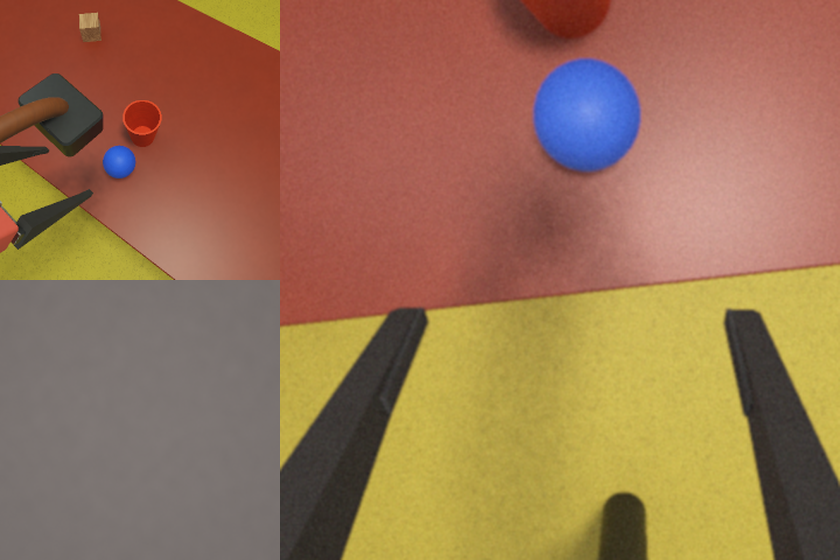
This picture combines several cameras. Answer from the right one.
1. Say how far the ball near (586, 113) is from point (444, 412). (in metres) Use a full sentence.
In the real scene, the ball near (586, 113) and point (444, 412) are separated by 0.909 m, point to point.
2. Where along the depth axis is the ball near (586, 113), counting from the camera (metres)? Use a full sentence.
The distance from the camera to the ball near (586, 113) comes out to 0.243 m.
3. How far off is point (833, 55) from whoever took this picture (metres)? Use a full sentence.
Point (833, 55) has a depth from the camera of 0.273 m.
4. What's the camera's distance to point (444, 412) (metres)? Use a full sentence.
From where the picture was taken, point (444, 412) is about 1.043 m away.
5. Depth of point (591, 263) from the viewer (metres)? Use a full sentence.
Point (591, 263) lies at roughly 0.310 m from the camera.
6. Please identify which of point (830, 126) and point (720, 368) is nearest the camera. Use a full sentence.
Comparing point (830, 126) and point (720, 368), the smaller distance from the camera belongs to point (830, 126).
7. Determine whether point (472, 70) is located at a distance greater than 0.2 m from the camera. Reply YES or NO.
YES.
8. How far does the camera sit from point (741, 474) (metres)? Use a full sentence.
In camera coordinates, point (741, 474) has a depth of 0.965 m.
